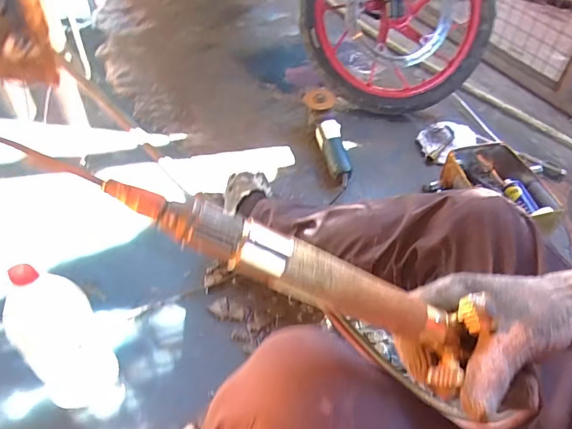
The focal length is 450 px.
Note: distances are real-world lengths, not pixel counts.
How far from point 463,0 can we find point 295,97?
1123 mm

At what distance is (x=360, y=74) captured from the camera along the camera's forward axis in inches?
61.92

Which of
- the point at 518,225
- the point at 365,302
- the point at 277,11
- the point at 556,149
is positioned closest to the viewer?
the point at 365,302

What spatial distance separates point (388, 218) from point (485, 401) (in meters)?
0.48

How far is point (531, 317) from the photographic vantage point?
279 mm

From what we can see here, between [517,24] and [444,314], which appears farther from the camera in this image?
[517,24]

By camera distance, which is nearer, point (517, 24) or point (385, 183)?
point (385, 183)

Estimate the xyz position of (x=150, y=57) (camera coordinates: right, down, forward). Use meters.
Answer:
(-0.432, -0.510, 1.567)

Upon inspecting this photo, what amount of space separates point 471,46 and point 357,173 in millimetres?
572

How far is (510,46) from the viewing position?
1.61 metres

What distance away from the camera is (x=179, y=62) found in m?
1.57

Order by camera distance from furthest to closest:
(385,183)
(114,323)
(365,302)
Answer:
1. (385,183)
2. (114,323)
3. (365,302)

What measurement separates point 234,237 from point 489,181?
104.2cm

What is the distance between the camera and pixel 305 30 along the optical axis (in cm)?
131.0

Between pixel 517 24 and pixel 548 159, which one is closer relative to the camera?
pixel 548 159

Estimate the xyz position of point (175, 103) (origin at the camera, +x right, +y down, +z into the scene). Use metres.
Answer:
(-0.301, -0.309, 1.327)

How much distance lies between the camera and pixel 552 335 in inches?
11.07

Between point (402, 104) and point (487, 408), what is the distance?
1204 mm

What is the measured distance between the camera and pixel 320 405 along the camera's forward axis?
263 millimetres

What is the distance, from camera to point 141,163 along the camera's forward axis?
1160mm

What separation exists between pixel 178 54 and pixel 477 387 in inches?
59.75

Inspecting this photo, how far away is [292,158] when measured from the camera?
119.3cm

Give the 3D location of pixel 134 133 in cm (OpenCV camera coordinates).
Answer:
(-39.2, -21.2, 126.3)
